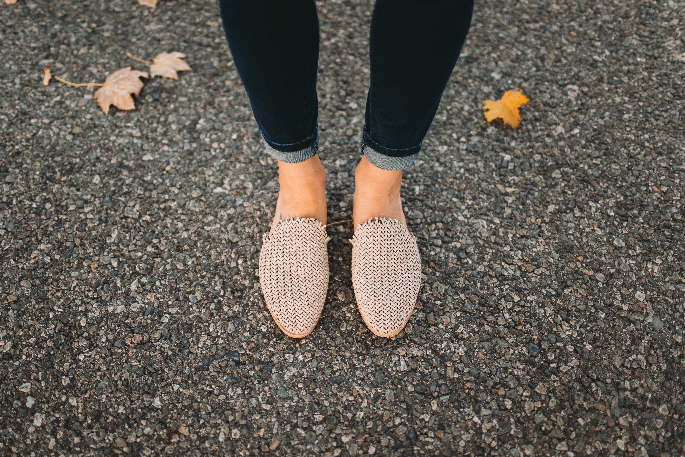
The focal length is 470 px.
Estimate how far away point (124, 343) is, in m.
0.682
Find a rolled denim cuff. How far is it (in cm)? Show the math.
Location: (292, 149)
Opposite edges: (266, 151), (318, 147)
Size in the image = sqrt((318 - 266)^2 + (151 - 147)^2) = 52 px
Real size ≈ 6.7 cm
Distance = focal length * real size / size in the image = 470 * 6.7 / 52 = 60.6 cm
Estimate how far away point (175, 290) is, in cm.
72.6
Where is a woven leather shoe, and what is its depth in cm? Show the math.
Location: (294, 274)
Opposite edges: (294, 337), (296, 218)
Size in the image = sqrt((296 - 294)^2 + (337 - 218)^2) = 119 px
Real size ≈ 17.3 cm
Distance = focal length * real size / size in the image = 470 * 17.3 / 119 = 68.3 cm
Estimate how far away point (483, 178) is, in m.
0.849
